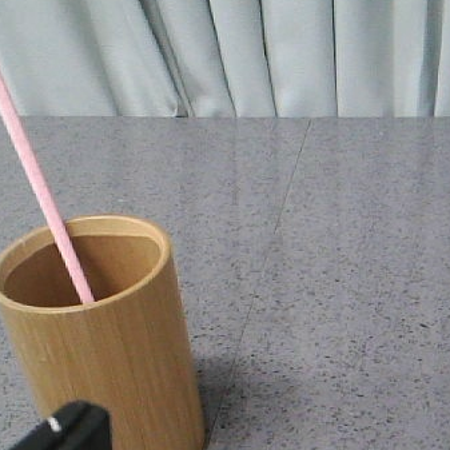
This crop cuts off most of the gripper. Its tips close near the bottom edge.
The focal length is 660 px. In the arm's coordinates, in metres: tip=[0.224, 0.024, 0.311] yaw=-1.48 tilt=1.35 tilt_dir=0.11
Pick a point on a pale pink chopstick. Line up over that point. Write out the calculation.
Pale pink chopstick: at (38, 179)
Going straight down, the gripper lands: below the image
Error right in the image ≈ -0.130 m
Error up in the image ≈ 0.211 m
Image right, in the arm's axes = (cos(yaw), sin(yaw)) = (cos(-1.48), sin(-1.48)) = (0.091, -0.996)
Image up, in the arm's axes = (-sin(yaw), cos(yaw)) = (0.996, 0.091)
Move = error right · image right + error up · image up = -0.130 · (0.091, -0.996) + 0.211 · (0.996, 0.091) = (0.198, 0.149) m
New position = tip + move = (0.224, 0.024) + (0.198, 0.149) = (0.422, 0.173) m
Length of the move = √(0.198² + 0.149²) = 0.248 m
Lined up before the move (within 0.02 m)? 0.248 ≥ 0.02, so no
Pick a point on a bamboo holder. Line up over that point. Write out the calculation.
Bamboo holder: at (107, 353)
Going straight down, the gripper lands: below the image
Error right in the image ≈ -0.093 m
Error up in the image ≈ 0.140 m
Image right, in the arm's axes = (cos(yaw), sin(yaw)) = (cos(-1.48), sin(-1.48)) = (0.091, -0.996)
Image up, in the arm's axes = (-sin(yaw), cos(yaw)) = (0.996, 0.091)
Move = error right · image right + error up · image up = -0.093 · (0.091, -0.996) + 0.140 · (0.996, 0.091) = (0.131, 0.105) m
New position = tip + move = (0.224, 0.024) + (0.131, 0.105) = (0.355, 0.129) m
Length of the move = √(0.131² + 0.105²) = 0.168 m
Lined up before the move (within 0.02 m)? 0.168 ≥ 0.02, so no
